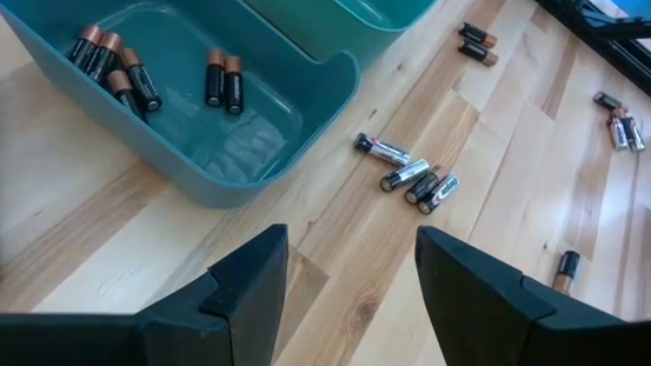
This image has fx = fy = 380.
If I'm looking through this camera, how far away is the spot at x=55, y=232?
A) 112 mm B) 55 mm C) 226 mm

C

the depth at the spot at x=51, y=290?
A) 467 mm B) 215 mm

B

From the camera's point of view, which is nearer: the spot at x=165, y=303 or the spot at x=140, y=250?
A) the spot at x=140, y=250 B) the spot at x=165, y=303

B

